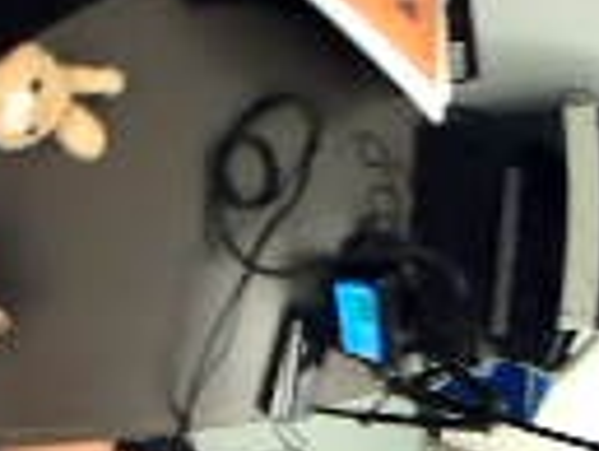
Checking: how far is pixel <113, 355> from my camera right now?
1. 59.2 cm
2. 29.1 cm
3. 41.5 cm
2.
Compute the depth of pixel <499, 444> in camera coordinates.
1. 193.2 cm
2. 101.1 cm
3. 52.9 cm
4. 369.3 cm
1.
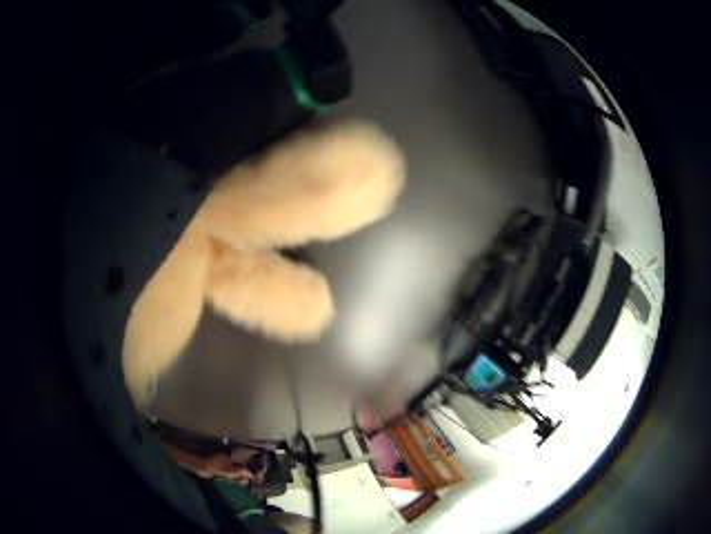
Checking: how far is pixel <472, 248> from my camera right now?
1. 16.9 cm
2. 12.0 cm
2.
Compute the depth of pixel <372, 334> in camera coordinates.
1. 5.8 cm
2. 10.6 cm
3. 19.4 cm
2.
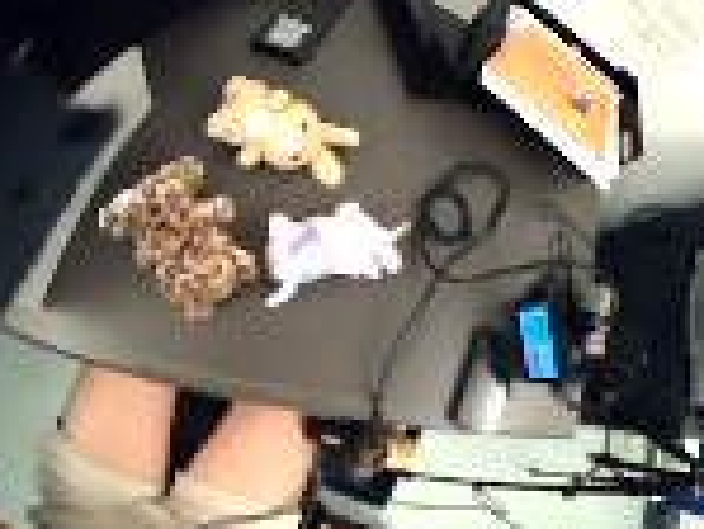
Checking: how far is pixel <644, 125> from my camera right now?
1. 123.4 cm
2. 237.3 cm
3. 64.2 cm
3.
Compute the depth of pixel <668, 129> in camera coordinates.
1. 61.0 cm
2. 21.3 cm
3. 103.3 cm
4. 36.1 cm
1.
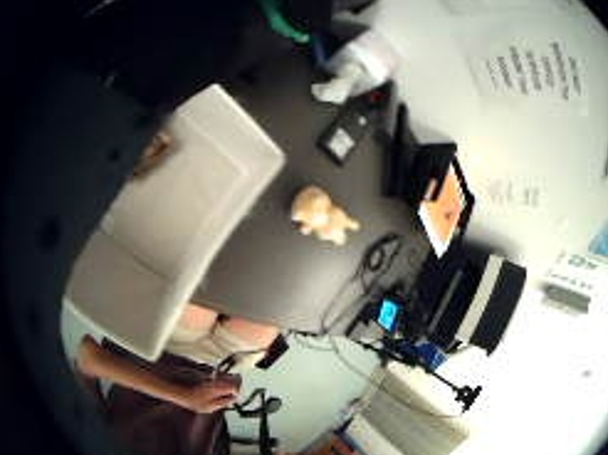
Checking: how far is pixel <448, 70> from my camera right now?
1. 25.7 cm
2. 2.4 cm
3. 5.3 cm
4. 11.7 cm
1.
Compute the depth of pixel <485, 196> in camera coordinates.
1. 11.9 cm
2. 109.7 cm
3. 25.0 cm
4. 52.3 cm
4.
